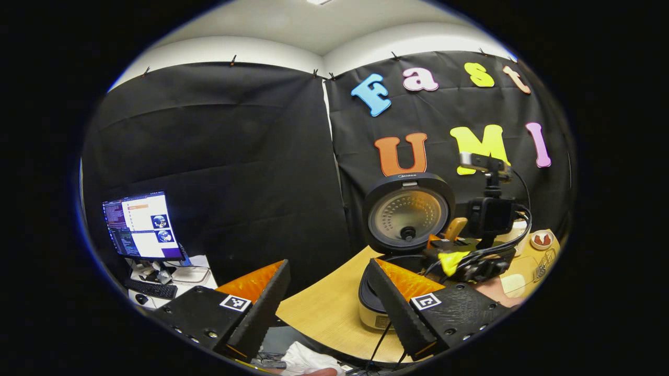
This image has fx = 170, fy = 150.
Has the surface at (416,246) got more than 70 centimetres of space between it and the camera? No.
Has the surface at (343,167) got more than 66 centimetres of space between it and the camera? Yes.
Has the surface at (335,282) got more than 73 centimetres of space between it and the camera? No.
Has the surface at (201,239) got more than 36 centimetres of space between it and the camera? Yes.
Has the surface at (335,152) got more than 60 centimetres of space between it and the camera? Yes.
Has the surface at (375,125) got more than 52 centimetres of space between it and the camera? Yes.
